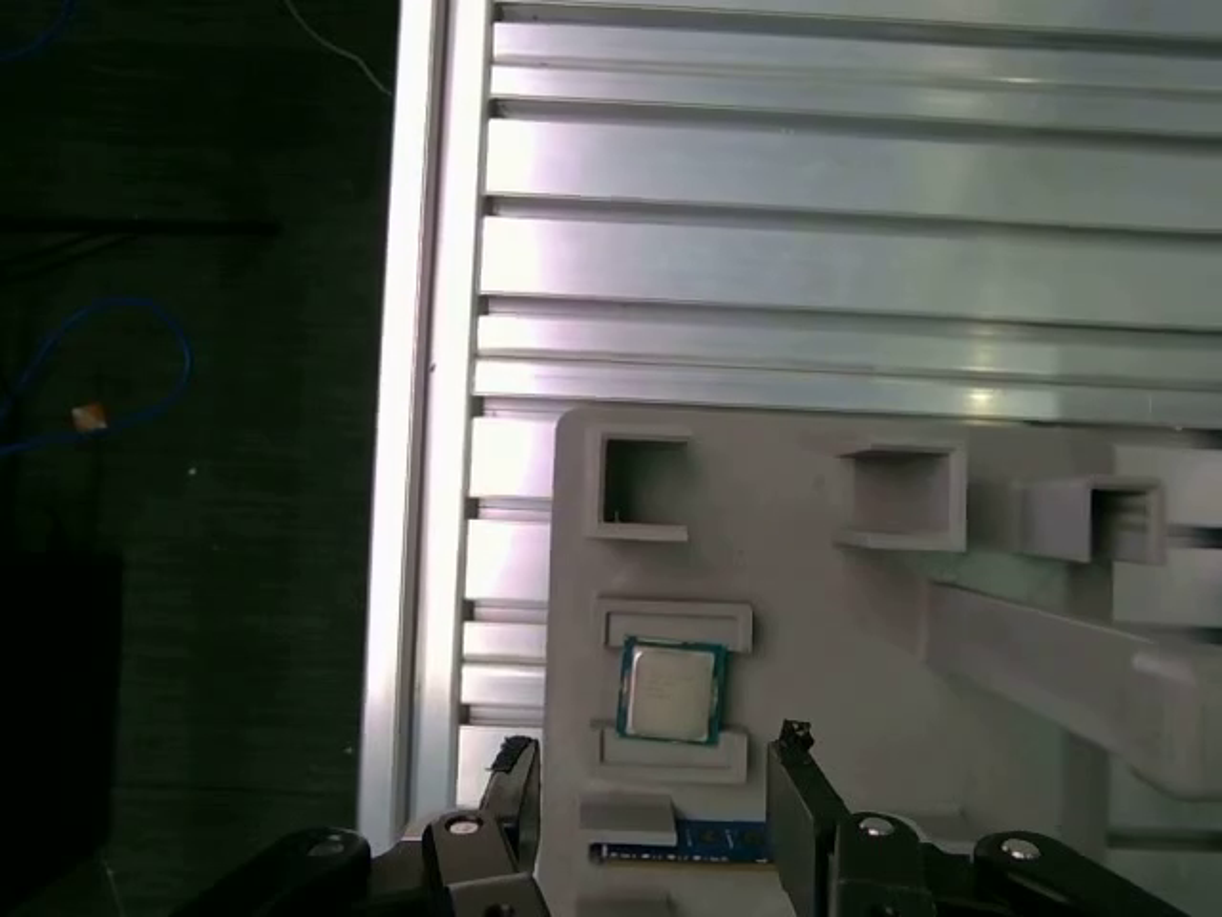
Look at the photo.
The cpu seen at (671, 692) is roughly four centimetres across.
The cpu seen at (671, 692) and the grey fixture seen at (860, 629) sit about eight centimetres from each other.
